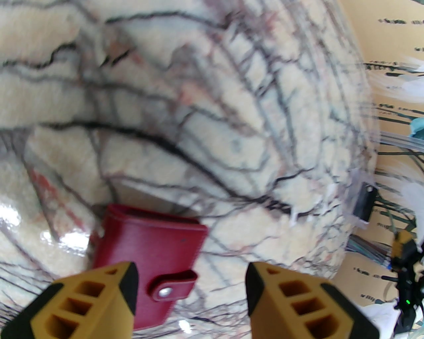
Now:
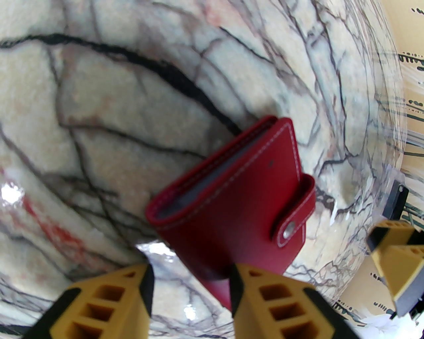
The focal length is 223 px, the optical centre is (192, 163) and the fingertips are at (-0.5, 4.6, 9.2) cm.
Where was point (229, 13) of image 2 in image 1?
[196, 93]
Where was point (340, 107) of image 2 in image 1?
[288, 136]
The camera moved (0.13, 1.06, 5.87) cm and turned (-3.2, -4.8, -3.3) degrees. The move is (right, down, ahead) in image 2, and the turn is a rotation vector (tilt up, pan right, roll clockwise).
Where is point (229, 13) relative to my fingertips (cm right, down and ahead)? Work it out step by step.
In image 1: (196, 93)
Lens distortion: too large to triangulate
Depth by eye ~ 7.5 cm
Right of the camera ~ 1.6 cm
Down from the camera ~ -6.3 cm
Offset = (right, down, depth) - fingertips = (1.6, -6.3, 7.5) - (-0.5, 4.6, 9.2) = (2.1, -10.9, -1.7) cm
Between the fingers? no
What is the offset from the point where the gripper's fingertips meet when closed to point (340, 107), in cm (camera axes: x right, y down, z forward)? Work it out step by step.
In image 1: (288, 136)
Lens distortion: too large to triangulate
Depth by eye ~ 13.5 cm
Right of the camera ~ 11.3 cm
Down from the camera ~ -4.3 cm
Offset = (right, down, depth) - fingertips = (11.3, -4.3, 13.5) - (-0.5, 4.6, 9.2) = (11.8, -8.9, 4.3) cm
Between the fingers? no
